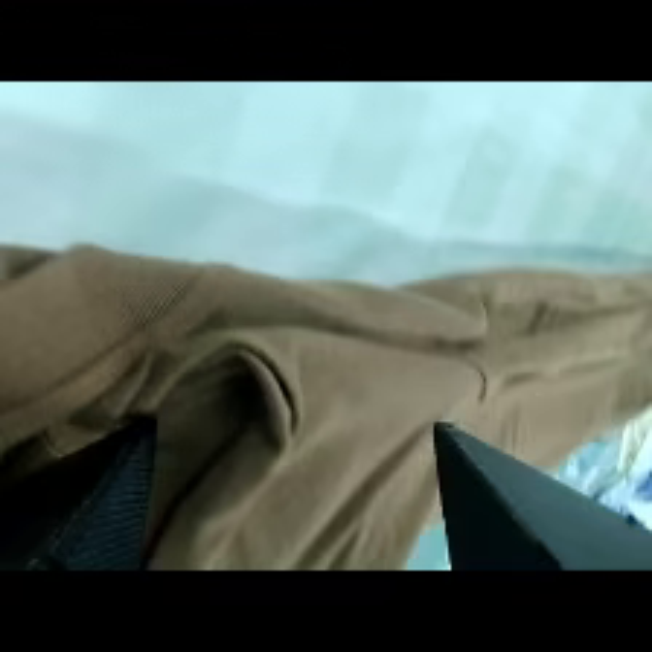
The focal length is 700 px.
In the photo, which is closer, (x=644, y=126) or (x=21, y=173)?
(x=21, y=173)

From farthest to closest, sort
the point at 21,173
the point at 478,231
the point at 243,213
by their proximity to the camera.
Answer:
the point at 478,231 → the point at 243,213 → the point at 21,173

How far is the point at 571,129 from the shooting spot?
331 millimetres

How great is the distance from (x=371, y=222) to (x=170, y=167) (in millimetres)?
92

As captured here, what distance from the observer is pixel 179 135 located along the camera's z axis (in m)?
0.171

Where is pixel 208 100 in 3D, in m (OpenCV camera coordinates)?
(-0.024, -0.058, 0.172)

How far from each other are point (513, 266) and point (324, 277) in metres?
0.141

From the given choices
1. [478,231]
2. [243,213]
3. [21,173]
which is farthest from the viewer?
[478,231]

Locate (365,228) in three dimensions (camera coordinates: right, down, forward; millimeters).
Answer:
(21, -38, 244)

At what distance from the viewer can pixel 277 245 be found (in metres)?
0.215

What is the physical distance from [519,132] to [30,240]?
217mm

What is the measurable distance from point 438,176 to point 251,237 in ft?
0.308

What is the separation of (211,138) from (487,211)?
164mm

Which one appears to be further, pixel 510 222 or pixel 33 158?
pixel 510 222

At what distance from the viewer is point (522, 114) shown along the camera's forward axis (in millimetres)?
291

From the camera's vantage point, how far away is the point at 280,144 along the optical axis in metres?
0.197

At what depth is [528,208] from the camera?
1.091ft

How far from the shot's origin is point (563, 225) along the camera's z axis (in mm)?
372

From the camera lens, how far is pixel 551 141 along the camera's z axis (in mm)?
320

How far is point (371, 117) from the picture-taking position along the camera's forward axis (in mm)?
220

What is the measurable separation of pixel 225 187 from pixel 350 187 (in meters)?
0.054

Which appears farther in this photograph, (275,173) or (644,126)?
(644,126)

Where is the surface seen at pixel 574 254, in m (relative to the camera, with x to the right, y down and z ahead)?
(0.156, -0.048, 0.402)
